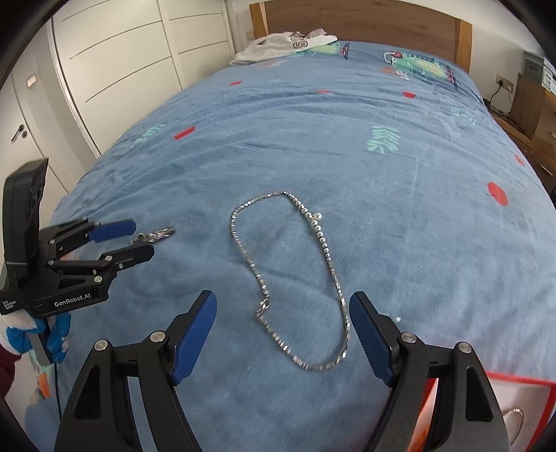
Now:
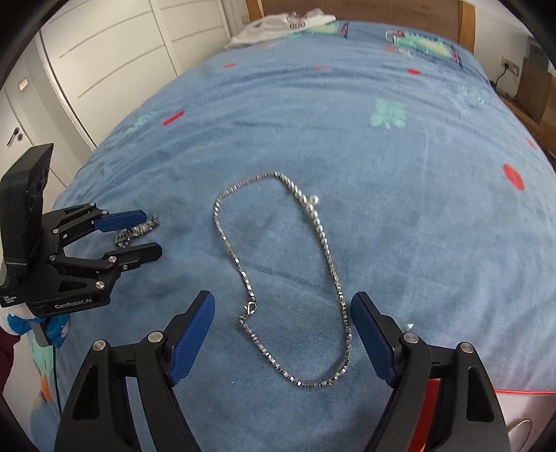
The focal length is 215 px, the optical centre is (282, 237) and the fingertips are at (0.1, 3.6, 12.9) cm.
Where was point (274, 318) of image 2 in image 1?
[285, 312]
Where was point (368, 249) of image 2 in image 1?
[363, 257]
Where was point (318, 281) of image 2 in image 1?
[321, 282]
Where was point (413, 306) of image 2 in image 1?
[400, 303]
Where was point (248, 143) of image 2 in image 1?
[259, 163]
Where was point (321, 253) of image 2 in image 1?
[324, 260]
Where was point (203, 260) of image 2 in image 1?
[220, 264]
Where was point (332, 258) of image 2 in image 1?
[333, 263]
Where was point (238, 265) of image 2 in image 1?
[254, 268]
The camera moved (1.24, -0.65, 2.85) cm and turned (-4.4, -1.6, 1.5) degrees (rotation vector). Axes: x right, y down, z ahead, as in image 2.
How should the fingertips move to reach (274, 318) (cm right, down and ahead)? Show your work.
Same point in image 1: (285, 312)
Lens distortion: small
Corrected for the turn = (285, 312) rotated by (4.4, 1.6, -1.5) degrees = (293, 294)
Shift in y = 294 - 318 = -24 px
Pixels from centre = 294 - 237 = 57 px
Depth = (focal length * move down - pixels from centre * move ahead) / shift = (215 * (-0.65) - 57 * 2.85) / (-24) = (-139.75 - 162.45) / (-24) = -302.2 / (-24) = 12.6 cm
Right of the camera ≈ -0.5 cm
Down from the camera ≈ 5.0 cm
Offset = (right, down, depth) - fingertips = (-0.5, 5.0, 12.6) - (0.1, 3.6, 12.9) = (-0.6, 1.4, -0.3) cm
Between the fingers? maybe
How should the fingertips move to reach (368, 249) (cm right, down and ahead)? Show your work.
Same point in image 1: (363, 257)
Lens distortion: small
Corrected for the turn = (363, 257) rotated by (4.4, 1.6, -1.5) degrees = (370, 238)
Shift in y = 238 - 249 = -11 px
Pixels from centre = 238 - 237 = 1 px
Depth = (focal length * move down - pixels from centre * move ahead) / shift = (215 * (-0.65) - 1 * 2.85) / (-11) = (-139.75 - 2.85) / (-11) = -142.6 / (-11) = 13.0 cm
Right of the camera ≈ 5.5 cm
Down from the camera ≈ 0.8 cm
Offset = (right, down, depth) - fingertips = (5.5, 0.8, 13.0) - (0.1, 3.6, 12.9) = (5.4, -2.8, 0.1) cm
Between the fingers? no
